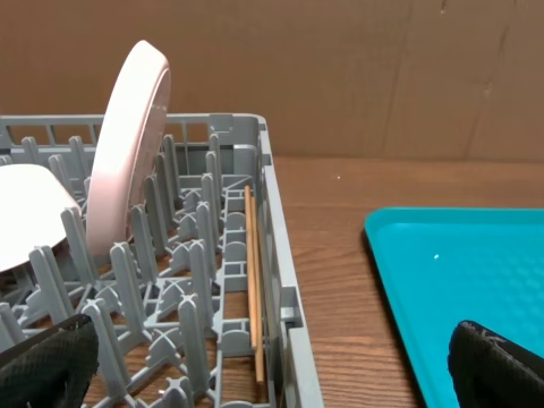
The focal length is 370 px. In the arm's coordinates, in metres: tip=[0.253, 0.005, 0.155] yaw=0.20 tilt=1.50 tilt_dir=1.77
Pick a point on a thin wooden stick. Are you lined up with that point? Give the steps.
Thin wooden stick: pixel (251, 282)
Going straight down, the gripper lands: below the image
Error right in the image ≈ -0.016 m
Error up in the image ≈ 0.175 m
Image right, in the arm's axes = (cos(yaw), sin(yaw)) = (cos(0.20), sin(0.20)) = (0.980, 0.199)
Image up, in the arm's axes = (-sin(yaw), cos(yaw)) = (-0.199, 0.980)
Move = error right · image right + error up · image up = -0.016 · (0.980, 0.199) + 0.175 · (-0.199, 0.980) = (-0.051, 0.168) m
Goal = tip + move = (0.253, 0.005) + (-0.051, 0.168) = (0.202, 0.173) m
Distance to move = √((-0.051)² + 0.168²) = 0.176 m
Lined up (within 0.02 m)? 0.176 ≥ 0.02, so no
